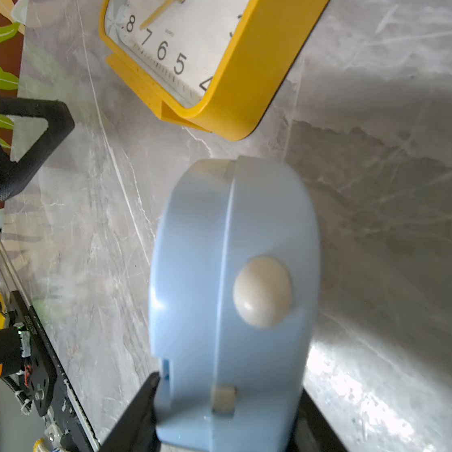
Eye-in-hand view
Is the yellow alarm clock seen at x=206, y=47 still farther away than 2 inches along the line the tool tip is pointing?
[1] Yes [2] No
1
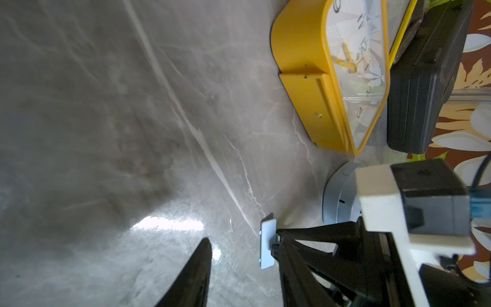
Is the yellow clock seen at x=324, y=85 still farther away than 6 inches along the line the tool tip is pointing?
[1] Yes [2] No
2
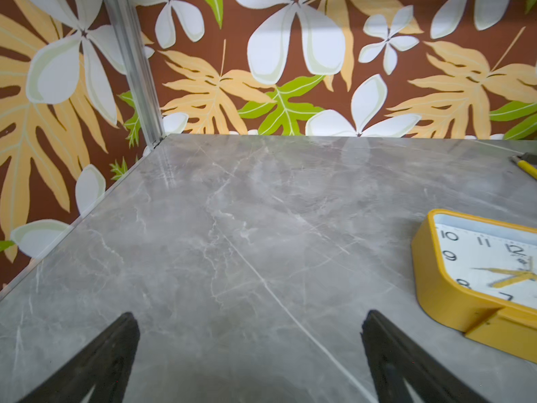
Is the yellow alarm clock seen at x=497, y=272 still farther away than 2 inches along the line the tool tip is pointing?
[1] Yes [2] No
1
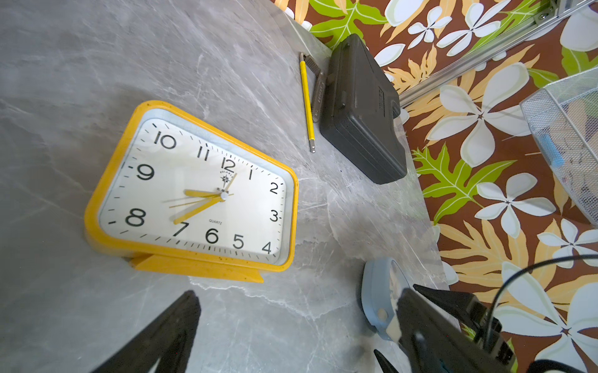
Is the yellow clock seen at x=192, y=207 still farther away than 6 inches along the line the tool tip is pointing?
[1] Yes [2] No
2
